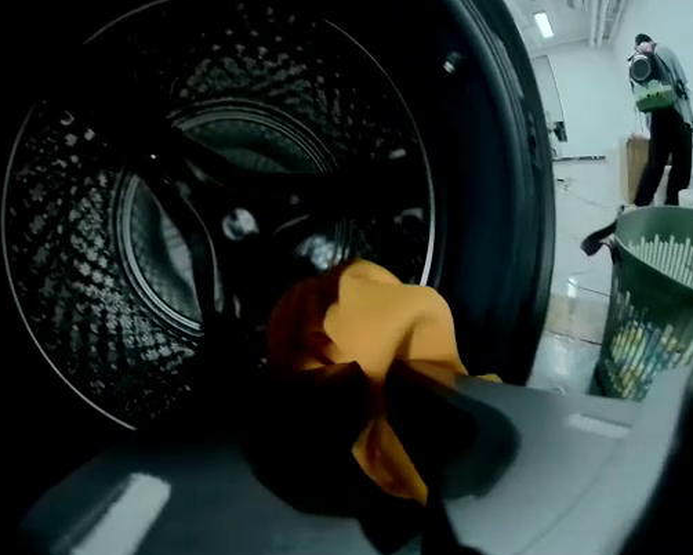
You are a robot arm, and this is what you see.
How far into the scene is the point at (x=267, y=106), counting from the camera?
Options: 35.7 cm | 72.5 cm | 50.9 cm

35.7 cm

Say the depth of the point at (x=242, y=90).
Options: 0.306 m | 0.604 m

0.306 m

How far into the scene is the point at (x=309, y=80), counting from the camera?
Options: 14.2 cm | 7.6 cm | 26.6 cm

26.6 cm

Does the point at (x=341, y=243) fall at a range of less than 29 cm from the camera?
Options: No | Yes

No

